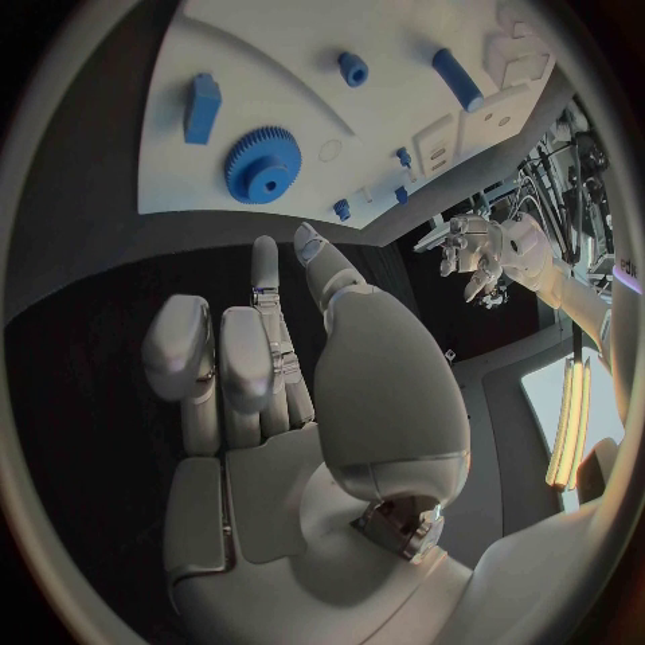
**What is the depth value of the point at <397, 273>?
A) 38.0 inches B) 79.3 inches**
B

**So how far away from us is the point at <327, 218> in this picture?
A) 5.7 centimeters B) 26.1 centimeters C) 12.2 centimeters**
B

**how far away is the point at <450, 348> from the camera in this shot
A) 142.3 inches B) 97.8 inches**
B

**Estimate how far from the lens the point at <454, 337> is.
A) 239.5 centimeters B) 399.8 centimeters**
A

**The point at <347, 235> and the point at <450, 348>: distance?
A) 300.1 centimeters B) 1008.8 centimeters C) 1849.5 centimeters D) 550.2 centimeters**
A

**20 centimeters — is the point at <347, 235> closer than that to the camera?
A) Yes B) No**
B

